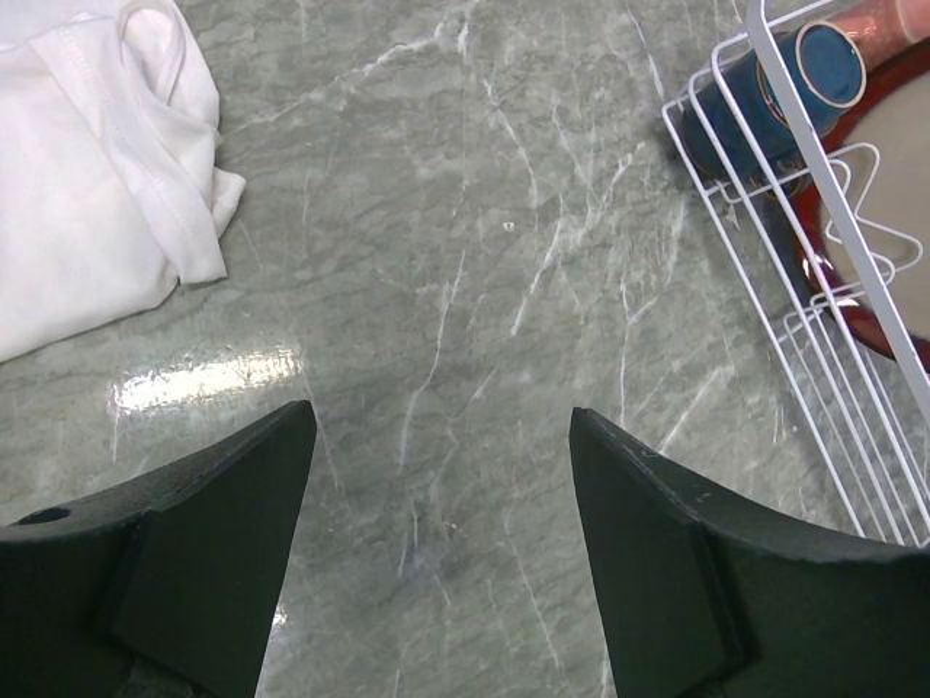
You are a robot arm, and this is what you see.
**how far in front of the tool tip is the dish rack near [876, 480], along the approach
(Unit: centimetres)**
12.1

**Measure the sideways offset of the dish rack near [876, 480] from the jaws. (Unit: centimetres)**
right: 32.1

